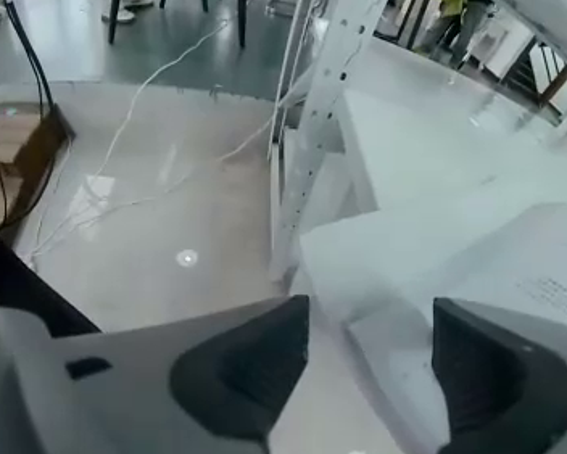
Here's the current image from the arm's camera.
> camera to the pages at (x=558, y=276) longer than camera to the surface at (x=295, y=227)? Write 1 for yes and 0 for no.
0
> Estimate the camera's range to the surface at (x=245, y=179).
108.2 centimeters.
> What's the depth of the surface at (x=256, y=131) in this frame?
The surface at (x=256, y=131) sits about 105.8 centimeters away.
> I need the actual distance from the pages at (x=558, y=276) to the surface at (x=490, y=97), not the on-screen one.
Around 103.4 centimeters.
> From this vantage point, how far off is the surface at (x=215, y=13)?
It's roughly 134.2 centimeters from the lens.
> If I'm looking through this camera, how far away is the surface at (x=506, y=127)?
About 52.1 centimeters.
